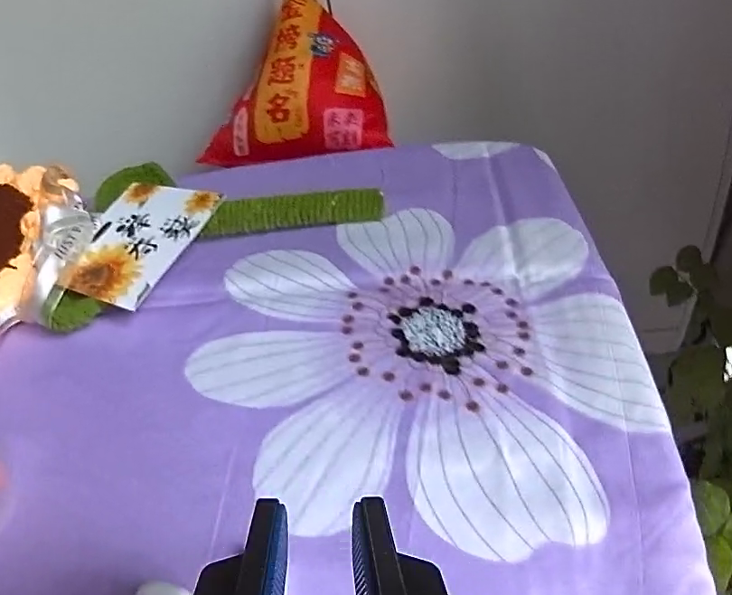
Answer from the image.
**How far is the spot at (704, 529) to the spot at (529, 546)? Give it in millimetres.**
299 mm.

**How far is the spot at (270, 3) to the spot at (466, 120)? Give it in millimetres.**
267 mm.

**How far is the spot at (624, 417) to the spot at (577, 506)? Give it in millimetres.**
55 mm.

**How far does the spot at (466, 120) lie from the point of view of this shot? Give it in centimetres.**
65.0 cm.

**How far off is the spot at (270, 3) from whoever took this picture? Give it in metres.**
0.553 m.

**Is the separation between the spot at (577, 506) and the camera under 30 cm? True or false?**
True.

